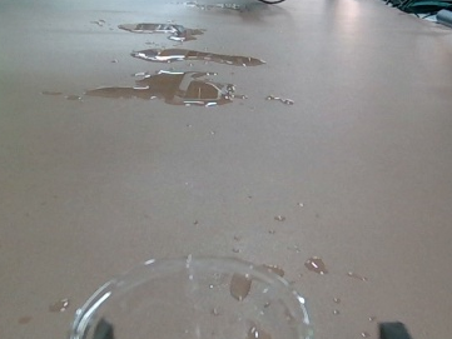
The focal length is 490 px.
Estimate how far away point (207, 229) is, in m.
0.249
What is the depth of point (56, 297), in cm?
19.6
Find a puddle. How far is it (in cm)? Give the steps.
Pixel: (192, 89)
Edge pixels: (99, 88), (233, 88)
Size in pixels = 233 - 99 = 134 px
True size ≈ 12.8 cm
Depth = focal length · true size / size in pixels = 490 · 12.8 / 134 = 46.8 cm
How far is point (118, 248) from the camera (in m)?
0.229
